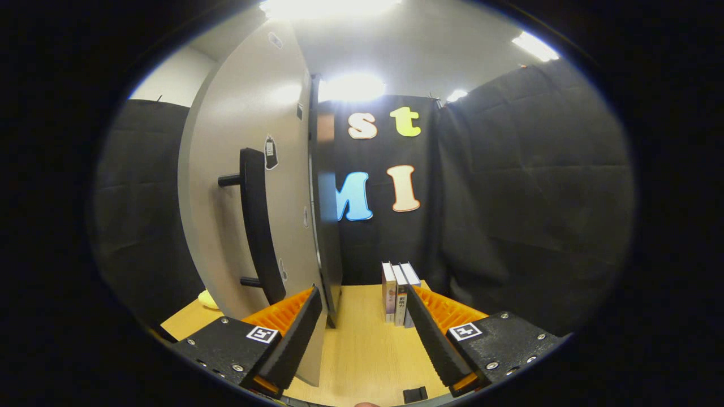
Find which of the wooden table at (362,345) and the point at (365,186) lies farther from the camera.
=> point at (365,186)
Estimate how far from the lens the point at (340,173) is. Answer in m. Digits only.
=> 1.03
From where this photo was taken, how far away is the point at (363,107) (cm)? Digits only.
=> 102
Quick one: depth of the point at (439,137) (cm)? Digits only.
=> 103
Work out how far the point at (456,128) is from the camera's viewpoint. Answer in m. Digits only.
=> 0.90
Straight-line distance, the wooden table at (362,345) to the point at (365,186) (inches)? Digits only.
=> 34
